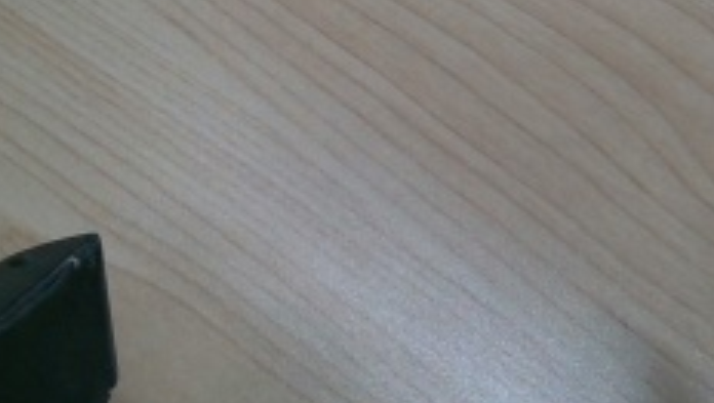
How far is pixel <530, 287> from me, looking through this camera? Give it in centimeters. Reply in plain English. From the viewpoint of this photo, pixel <530, 287> is 11.9 centimeters away.
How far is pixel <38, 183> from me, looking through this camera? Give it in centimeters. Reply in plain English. From the viewpoint of this photo, pixel <38, 183> is 13.3 centimeters away.
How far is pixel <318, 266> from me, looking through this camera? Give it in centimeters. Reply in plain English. From the viewpoint of this photo, pixel <318, 266> is 12.3 centimeters away.
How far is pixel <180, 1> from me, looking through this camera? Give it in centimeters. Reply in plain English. From the viewpoint of this photo, pixel <180, 1> is 15.6 centimeters away.
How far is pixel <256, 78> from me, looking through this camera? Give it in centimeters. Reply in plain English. From the viewpoint of this photo, pixel <256, 78> is 14.4 centimeters away.
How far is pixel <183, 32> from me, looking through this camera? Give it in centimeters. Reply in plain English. From the viewpoint of this photo, pixel <183, 32> is 15.2 centimeters away.
